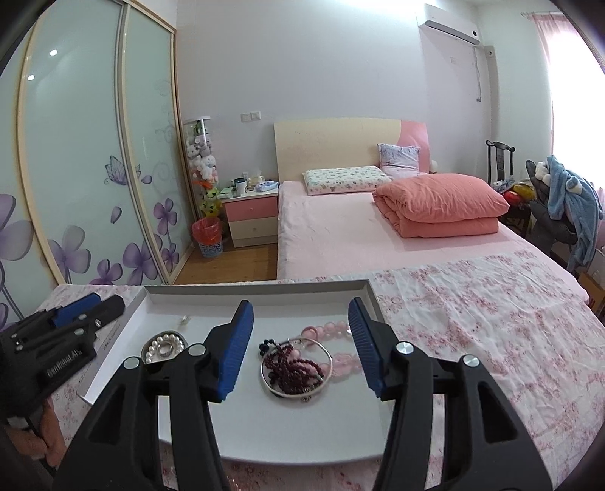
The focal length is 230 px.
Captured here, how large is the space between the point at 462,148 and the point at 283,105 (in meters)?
2.02

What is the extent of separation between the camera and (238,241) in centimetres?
199.6

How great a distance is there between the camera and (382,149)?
189.1 centimetres

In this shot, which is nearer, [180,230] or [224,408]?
[224,408]

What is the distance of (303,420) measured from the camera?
6.36 inches

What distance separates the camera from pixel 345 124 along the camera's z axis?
187.0 cm

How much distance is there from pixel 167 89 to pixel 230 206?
4.204 feet

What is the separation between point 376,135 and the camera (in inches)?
75.13

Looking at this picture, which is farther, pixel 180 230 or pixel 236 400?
pixel 180 230

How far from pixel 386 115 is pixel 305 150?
88.6cm

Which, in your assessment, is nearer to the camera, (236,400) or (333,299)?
(236,400)

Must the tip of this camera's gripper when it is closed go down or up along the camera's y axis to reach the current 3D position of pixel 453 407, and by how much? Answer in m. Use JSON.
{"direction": "down", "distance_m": 0.019}

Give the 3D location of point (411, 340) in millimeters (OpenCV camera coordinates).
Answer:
(124, 108, 228)

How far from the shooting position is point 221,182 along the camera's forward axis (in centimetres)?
209.3

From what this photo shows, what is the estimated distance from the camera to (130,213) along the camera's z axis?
1179mm

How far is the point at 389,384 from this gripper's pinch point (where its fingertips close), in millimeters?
72

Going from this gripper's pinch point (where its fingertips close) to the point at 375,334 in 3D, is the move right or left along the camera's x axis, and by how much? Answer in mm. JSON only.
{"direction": "right", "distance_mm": 29}

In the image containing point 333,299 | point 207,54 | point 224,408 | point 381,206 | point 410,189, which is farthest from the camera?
point 207,54

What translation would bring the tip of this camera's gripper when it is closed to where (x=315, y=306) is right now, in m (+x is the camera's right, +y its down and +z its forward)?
(0.016, 0.041, 0.158)

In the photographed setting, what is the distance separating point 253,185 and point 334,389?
194.9 centimetres

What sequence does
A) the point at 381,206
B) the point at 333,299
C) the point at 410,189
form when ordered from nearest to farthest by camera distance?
the point at 333,299, the point at 410,189, the point at 381,206

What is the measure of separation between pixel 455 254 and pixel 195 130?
2081 millimetres

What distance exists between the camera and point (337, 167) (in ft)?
6.64

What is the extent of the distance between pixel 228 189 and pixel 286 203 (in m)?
0.70

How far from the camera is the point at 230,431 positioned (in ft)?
0.49

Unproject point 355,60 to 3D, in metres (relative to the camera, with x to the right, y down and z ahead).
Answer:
(0.498, -1.727, 1.625)

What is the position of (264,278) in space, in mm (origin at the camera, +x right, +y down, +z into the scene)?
(-260, 230, 1610)
